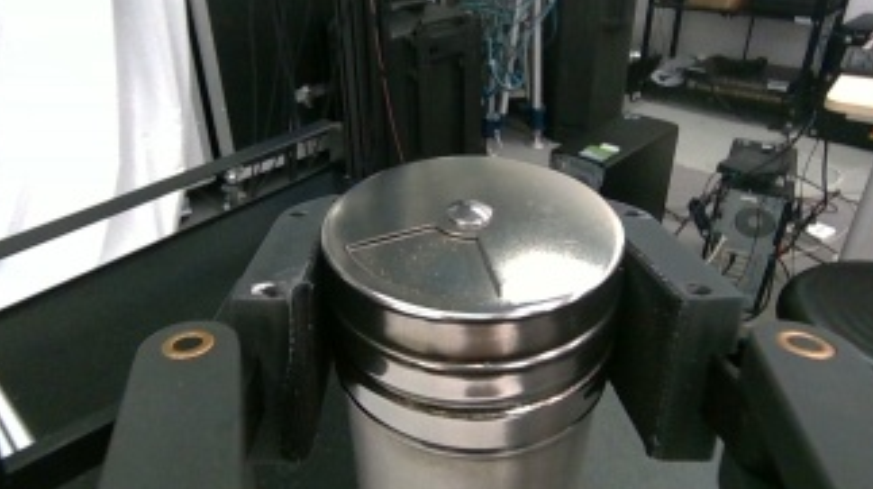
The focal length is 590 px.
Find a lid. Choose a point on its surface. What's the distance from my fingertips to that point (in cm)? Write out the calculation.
Where the fingertips would meet: pixel (451, 243), depth ~ 11.2 cm
Lid: pixel (466, 239), depth ~ 8.2 cm
Ahead = object depth - fingertip depth = 8.2 - 11.2 = -3.0 cm
Right of the fingertips ~ 0.0 cm
Down from the fingertips ~ -0.2 cm
Straight-line distance = sqrt(ahead**2 + right**2 + down**2) = sqrt((-3.0)**2 + 0.0**2 + (-0.2)**2) = 3.0 cm
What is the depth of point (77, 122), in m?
1.539
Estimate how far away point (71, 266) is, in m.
1.635
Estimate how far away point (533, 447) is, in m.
0.077
